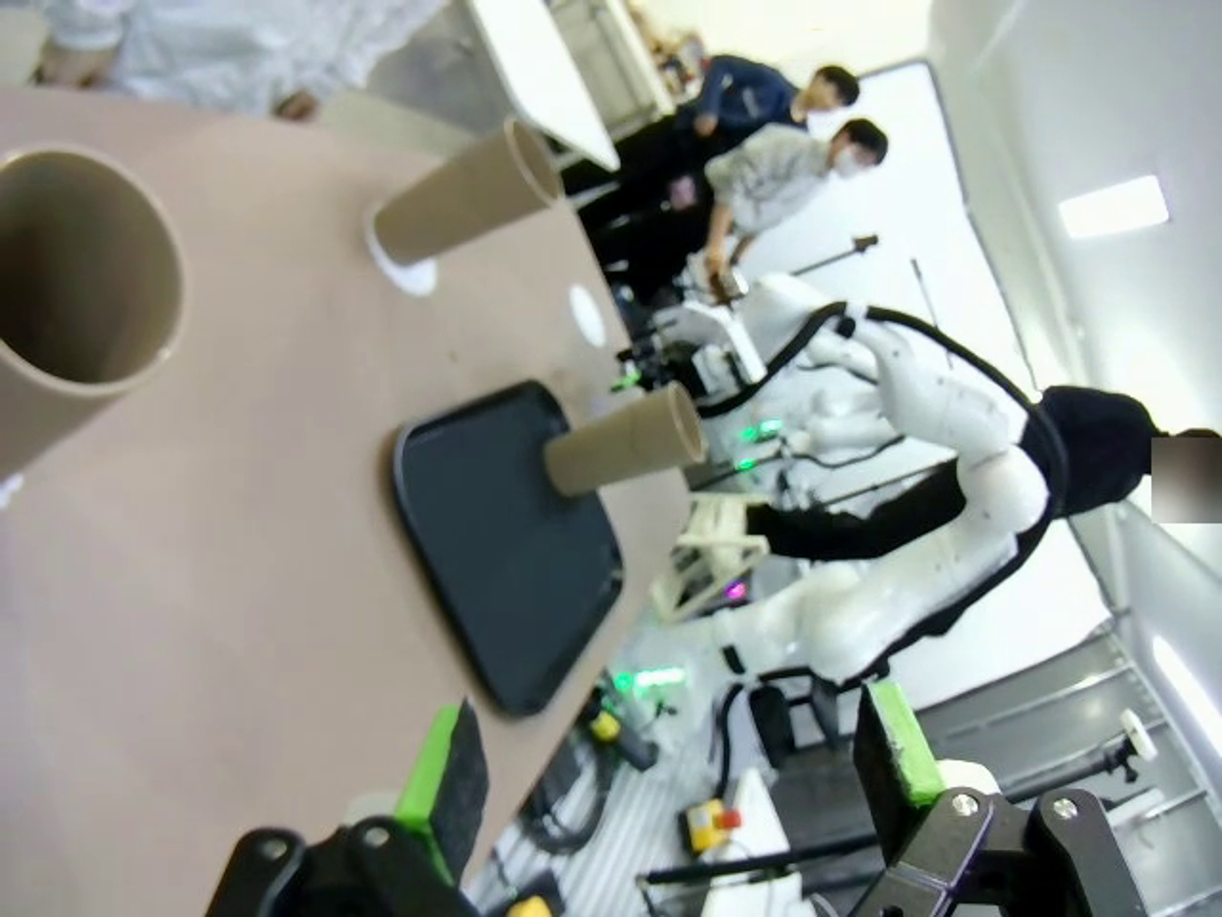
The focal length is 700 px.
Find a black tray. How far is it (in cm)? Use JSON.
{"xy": [524, 564], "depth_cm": 64.6}
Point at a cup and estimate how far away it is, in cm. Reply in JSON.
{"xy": [655, 434], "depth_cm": 69.5}
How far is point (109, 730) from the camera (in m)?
0.25
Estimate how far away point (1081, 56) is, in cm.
184.3
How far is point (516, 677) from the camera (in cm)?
57.5
